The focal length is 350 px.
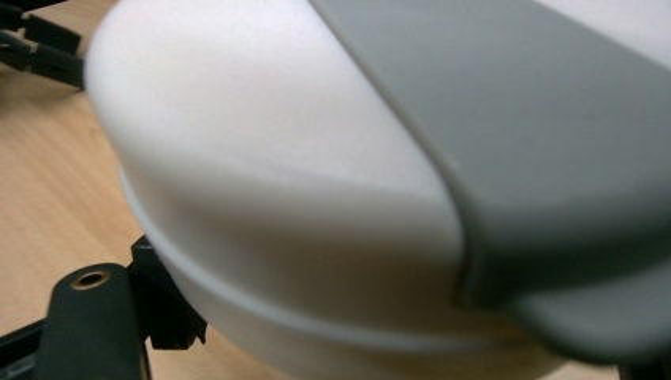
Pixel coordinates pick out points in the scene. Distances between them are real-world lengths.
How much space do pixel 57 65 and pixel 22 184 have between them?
0.365ft

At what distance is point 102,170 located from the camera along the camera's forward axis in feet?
0.732

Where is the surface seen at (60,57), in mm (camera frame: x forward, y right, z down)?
(269, -216, -104)

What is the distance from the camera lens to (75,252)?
0.594 feet

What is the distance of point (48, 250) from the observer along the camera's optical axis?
7.17 inches

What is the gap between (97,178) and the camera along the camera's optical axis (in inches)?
8.57

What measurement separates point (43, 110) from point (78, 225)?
0.480 ft

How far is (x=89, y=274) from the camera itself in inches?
2.84

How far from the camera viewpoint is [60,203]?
0.205 meters

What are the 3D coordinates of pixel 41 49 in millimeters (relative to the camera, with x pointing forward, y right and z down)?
(261, -224, -107)

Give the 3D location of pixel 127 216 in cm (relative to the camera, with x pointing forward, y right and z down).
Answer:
(19.6, -11.9, 1.5)

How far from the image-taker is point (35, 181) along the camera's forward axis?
219mm

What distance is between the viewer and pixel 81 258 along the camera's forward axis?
17.8 centimetres

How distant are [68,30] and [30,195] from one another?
0.198 metres

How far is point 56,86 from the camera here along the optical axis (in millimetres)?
298

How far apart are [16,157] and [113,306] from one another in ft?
0.820

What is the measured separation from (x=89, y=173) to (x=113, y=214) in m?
0.046
